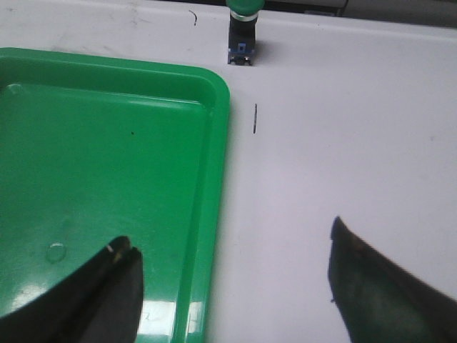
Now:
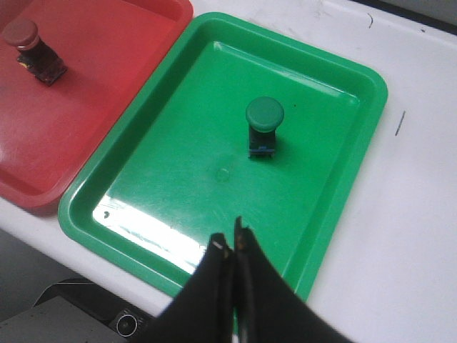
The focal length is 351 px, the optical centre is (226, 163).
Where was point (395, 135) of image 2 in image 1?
[254, 133]
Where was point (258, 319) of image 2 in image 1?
on the gripper
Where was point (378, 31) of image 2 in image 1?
[204, 26]
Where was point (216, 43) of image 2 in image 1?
[14, 86]
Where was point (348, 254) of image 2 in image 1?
[240, 294]
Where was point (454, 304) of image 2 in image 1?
hidden
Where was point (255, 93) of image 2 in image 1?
[79, 132]
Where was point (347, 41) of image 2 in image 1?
[175, 45]
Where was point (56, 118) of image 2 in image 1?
out of view
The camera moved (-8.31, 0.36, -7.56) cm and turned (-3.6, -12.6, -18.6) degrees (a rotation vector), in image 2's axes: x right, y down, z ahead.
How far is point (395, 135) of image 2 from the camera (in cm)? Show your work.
Match in image 1: (254, 133)
Lens distortion: small
Corrected for the turn = (254, 133) rotated by (3.6, 12.6, 18.6) degrees = (346, 133)
Shift in x = 346 − 395 = -49 px
Pixels from centre = 346 − 226 = 120 px
Depth = (focal length × move right − pixels from centre × move ahead) / shift = (351 × (-8.31) − 120 × (-7.56)) / (-49) = (-2916.81 − (-907.2)) / (-49) = -2009.61 / (-49) = 41.0 cm
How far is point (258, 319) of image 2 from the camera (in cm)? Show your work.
Match in image 1: it moves with the camera, so can't triangulate
Depth ≈ 6.7 cm
